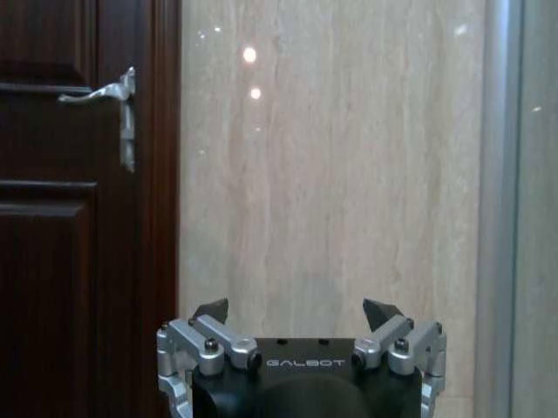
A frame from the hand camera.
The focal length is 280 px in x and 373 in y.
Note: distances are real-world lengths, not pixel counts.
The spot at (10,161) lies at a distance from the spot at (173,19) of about 39.3cm.
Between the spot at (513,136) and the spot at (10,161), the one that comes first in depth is the spot at (513,136).
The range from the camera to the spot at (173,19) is 43.3cm.
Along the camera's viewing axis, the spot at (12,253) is 53.9cm out.
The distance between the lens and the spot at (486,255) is 47.4cm.
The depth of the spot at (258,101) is 46.3cm.
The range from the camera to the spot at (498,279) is 45.7cm.
